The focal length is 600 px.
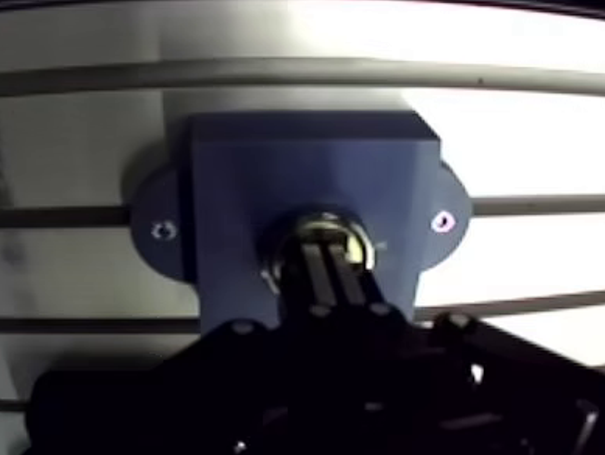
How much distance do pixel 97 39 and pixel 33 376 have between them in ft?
0.490

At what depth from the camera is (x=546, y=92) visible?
20.0 cm

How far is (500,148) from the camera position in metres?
0.208

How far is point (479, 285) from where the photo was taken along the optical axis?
0.239m

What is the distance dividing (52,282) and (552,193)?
19.6 cm

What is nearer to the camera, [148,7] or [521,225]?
[148,7]

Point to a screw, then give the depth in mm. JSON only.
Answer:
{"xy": [165, 228], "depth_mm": 196}

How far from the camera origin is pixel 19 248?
201 millimetres

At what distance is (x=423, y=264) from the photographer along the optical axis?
21.5 cm

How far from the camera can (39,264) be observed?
0.673 feet

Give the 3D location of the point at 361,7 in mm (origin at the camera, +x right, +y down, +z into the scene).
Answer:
(20, -68, 176)

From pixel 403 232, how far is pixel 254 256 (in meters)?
0.048

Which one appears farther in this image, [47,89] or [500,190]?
[500,190]

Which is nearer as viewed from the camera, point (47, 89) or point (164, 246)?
point (47, 89)

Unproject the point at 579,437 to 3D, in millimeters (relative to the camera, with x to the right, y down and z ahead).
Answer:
(57, 42, 107)

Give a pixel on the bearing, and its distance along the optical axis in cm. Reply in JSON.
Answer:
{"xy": [282, 242], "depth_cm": 17.8}

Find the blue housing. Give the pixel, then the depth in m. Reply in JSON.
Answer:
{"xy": [246, 169], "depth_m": 0.171}

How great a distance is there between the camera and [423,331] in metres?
0.133

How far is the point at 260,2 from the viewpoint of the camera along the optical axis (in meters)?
0.170

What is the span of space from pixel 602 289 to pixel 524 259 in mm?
53
